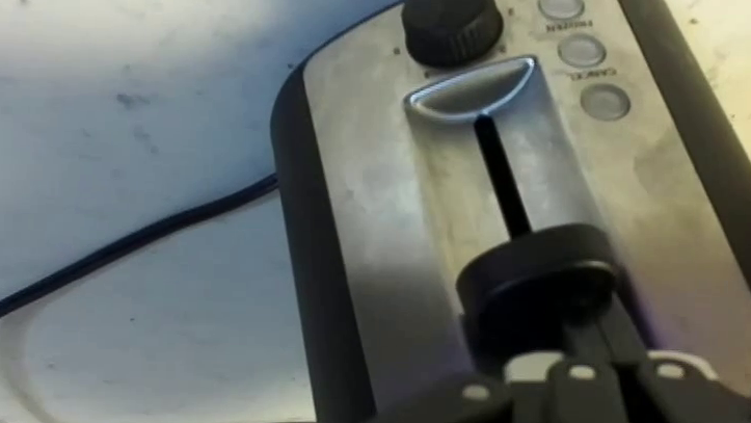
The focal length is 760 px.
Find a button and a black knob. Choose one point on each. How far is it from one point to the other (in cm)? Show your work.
Button: at (605, 99), depth ≈ 19.9 cm
Black knob: at (452, 16), depth ≈ 20.2 cm
Offset in the image plane ≈ 4.6 cm
Depth offset = 20.2 − 19.9 = 0.3 cm
Straight-line distance = √(offset in the image plane² + depth offset²) = √(4.6² + 0.3²) = 4.6 cm
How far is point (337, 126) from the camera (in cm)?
21.7
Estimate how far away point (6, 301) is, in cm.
33.8
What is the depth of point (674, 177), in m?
0.188
